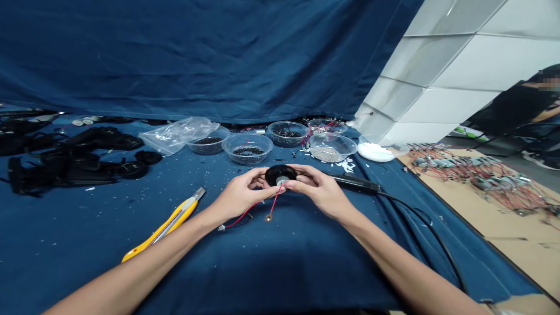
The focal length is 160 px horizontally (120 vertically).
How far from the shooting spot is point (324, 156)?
0.496 meters

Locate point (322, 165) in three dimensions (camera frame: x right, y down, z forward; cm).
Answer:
(12.4, 3.1, 47.5)

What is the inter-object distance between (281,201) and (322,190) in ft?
0.444

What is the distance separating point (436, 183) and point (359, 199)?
25.1 cm

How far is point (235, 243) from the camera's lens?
27.3cm

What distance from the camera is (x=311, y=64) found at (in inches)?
17.65

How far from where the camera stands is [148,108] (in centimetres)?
52.7

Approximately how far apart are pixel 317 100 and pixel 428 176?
45.4cm

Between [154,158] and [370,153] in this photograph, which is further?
[370,153]

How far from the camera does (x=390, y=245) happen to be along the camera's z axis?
0.230 metres

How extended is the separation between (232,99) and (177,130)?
0.736ft

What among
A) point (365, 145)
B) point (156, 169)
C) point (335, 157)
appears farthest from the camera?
point (365, 145)

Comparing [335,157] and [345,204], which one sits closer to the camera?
[345,204]

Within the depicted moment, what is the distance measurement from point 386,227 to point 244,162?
368mm

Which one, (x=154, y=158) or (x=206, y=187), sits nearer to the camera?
(x=206, y=187)

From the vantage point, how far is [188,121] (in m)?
0.495

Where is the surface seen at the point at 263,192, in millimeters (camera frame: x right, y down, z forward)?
(-26, 73, 247)

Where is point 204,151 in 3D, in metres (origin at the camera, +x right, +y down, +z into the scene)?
(-0.224, -0.023, 0.452)

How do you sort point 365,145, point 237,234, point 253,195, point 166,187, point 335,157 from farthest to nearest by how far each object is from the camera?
point 365,145 > point 335,157 > point 166,187 > point 237,234 > point 253,195

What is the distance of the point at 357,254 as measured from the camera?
291mm

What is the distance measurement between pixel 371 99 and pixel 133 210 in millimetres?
817

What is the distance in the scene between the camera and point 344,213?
0.246 m

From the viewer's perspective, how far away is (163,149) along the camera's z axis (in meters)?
0.442
